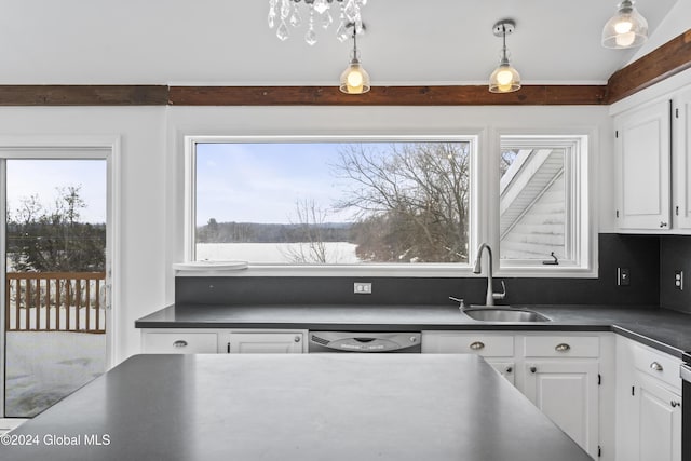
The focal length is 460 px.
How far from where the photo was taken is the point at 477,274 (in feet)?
10.6

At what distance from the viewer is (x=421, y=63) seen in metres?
3.05

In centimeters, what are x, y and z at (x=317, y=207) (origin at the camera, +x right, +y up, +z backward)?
(-21, 17, -348)

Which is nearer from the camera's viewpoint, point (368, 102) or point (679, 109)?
point (679, 109)

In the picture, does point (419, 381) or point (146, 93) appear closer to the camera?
point (419, 381)

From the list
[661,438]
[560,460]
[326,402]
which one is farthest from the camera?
[661,438]

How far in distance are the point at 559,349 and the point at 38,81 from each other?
12.6ft

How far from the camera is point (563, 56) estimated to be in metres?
2.99

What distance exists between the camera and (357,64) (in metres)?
2.30

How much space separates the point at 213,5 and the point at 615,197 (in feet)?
9.49

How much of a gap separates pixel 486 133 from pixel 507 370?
1598 millimetres

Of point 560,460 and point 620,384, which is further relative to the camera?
point 620,384

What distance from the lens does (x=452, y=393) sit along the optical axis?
1341mm

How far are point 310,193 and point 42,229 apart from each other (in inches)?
77.8

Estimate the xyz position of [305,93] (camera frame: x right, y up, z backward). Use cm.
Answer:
(-28, 96, -322)

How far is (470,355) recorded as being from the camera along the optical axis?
1753 mm

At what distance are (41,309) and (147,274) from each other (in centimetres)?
86

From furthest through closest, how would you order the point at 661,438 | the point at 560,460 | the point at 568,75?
the point at 568,75, the point at 661,438, the point at 560,460

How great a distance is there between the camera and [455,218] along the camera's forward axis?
3408 millimetres

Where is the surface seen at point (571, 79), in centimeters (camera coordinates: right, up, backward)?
(156, 104, -316)

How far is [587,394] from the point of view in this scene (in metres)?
2.62

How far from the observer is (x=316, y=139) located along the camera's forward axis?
3.37 m

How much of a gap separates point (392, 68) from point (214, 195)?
1.60 metres
